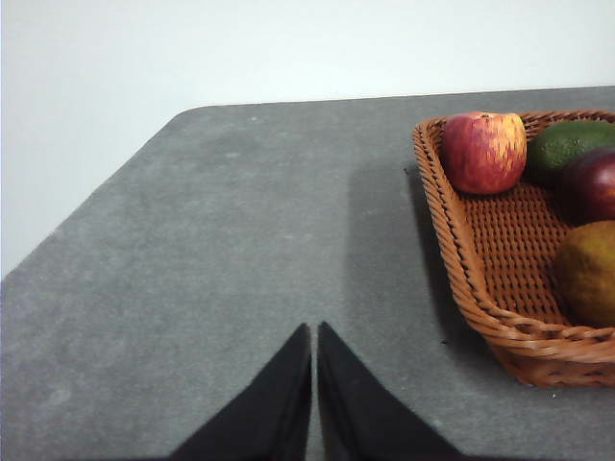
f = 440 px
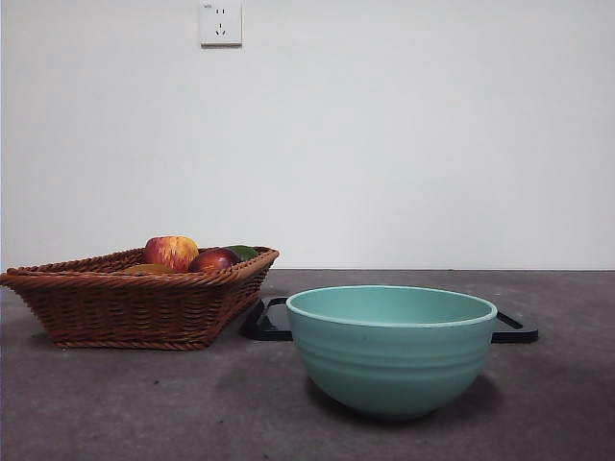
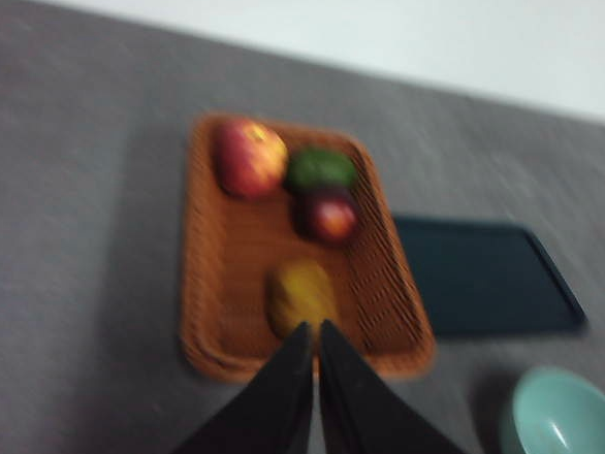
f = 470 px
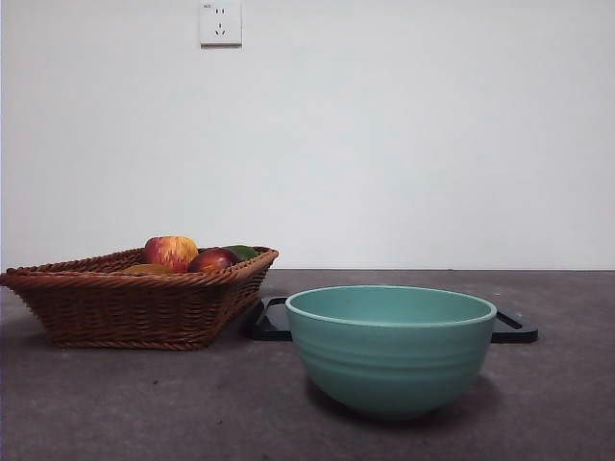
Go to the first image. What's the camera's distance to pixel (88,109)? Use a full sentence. Pixel (88,109) sits 29in from the camera.
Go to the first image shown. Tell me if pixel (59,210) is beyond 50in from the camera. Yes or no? No.
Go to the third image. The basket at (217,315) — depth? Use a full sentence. From the lens, the basket at (217,315) is about 15in away.
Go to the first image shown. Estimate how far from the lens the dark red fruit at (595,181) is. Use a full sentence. Looking through the camera, the dark red fruit at (595,181) is about 12in away.
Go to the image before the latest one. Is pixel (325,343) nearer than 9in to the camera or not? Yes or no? Yes.
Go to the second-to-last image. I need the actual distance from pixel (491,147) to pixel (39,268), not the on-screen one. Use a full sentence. The distance of pixel (491,147) from pixel (39,268) is about 26in.
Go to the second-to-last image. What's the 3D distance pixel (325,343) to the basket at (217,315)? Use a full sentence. The direct distance between pixel (325,343) and the basket at (217,315) works out to 12in.
